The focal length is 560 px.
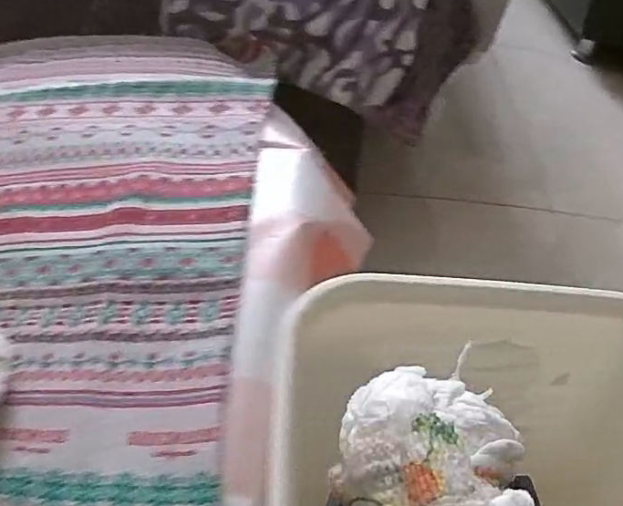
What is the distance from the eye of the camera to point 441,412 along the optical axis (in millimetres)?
100

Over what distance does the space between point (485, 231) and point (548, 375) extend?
0.415m

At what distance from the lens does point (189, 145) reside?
380mm

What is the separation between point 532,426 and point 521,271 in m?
0.338

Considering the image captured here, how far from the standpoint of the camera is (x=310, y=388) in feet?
0.938

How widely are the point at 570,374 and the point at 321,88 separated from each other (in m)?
0.360

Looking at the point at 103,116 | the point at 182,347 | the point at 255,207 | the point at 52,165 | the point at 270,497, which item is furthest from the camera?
the point at 103,116

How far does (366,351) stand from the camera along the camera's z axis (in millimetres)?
312

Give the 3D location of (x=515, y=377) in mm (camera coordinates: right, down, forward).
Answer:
(129, 78, 333)

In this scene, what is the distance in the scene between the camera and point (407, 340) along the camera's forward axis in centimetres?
31.0

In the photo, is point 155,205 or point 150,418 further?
point 155,205

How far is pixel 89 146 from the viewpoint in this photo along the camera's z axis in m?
0.377

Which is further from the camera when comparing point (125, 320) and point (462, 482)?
point (125, 320)

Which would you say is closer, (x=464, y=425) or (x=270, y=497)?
(x=464, y=425)

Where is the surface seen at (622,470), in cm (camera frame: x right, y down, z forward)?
(19.5, 13.5, 29.7)

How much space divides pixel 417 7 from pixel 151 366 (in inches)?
18.13

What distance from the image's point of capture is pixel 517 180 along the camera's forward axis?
80.4 centimetres

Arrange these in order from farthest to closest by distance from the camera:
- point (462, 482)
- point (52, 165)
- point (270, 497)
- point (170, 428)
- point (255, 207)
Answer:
point (52, 165) > point (255, 207) > point (170, 428) > point (270, 497) > point (462, 482)

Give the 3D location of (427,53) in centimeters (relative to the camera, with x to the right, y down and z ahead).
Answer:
(11.5, -22.0, 57.5)

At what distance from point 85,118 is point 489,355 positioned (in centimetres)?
33.8

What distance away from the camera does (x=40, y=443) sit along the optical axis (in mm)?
224

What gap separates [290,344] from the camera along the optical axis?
0.260m

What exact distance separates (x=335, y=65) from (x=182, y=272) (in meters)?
0.322
